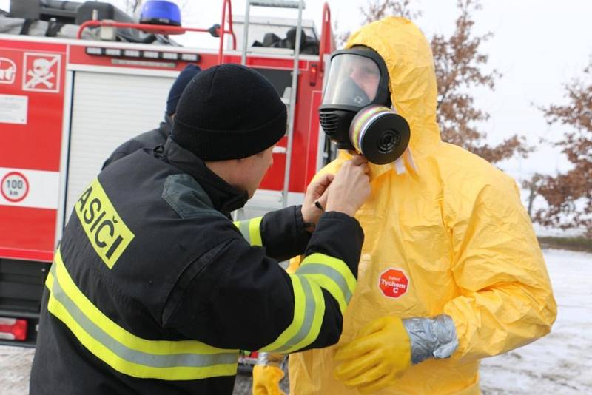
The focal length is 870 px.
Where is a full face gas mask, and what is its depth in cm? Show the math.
Pixel: (362, 106)
Opposite edges: (341, 50), (382, 163)
Span in pixels = √((382 − 341)² + (163 − 50)²) = 120 px
True span ≈ 25.2 cm
Distance from the camera = focal length × true span / span in pixels = 870 × 25.2 / 120 = 182.7 cm
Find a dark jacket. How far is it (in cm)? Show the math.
Pixel: (143, 141)
Opposite edges: (101, 168), (172, 125)
Span in pixels = √((172 − 101)² + (168 − 125)²) = 83 px
True span ≈ 26.9 cm
Distance from the camera = focal length × true span / span in pixels = 870 × 26.9 / 83 = 282.0 cm
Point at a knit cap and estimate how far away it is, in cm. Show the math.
Pixel: (229, 113)
Opposite edges: (174, 123), (285, 106)
Span in pixels = √((285 − 174)² + (123 − 106)²) = 112 px
True span ≈ 19.8 cm
Distance from the camera = focal length × true span / span in pixels = 870 × 19.8 / 112 = 153.8 cm
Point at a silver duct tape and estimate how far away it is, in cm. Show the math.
Pixel: (431, 337)
Opposite edges: (409, 337), (457, 338)
Span in pixels = √((457 − 409)² + (338 − 337)²) = 48 px
True span ≈ 9.3 cm
Distance from the camera = focal length × true span / span in pixels = 870 × 9.3 / 48 = 168.6 cm
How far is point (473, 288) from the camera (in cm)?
172.5
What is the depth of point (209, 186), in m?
1.556
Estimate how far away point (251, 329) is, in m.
1.433
